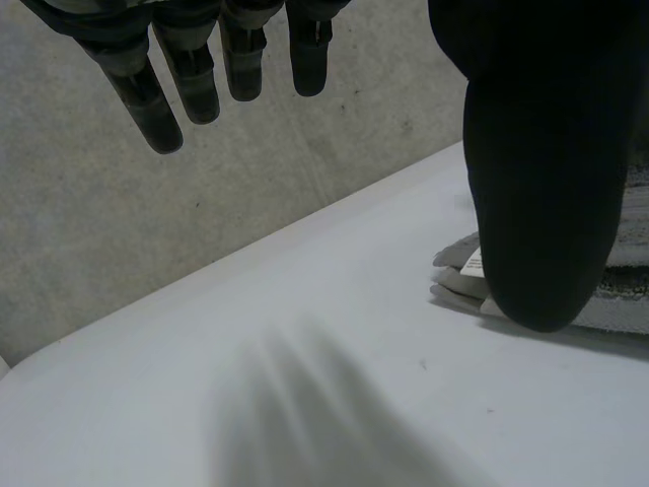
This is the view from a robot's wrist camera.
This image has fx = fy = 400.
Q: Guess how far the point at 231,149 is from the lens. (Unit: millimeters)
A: about 663 millimeters
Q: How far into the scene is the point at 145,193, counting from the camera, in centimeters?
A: about 62.8 centimeters
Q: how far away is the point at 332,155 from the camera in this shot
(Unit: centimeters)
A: about 72.6 centimeters
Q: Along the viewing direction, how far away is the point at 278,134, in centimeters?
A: about 68.6 centimeters
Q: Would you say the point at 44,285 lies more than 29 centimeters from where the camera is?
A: yes
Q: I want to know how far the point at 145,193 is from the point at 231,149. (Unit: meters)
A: about 0.154 meters
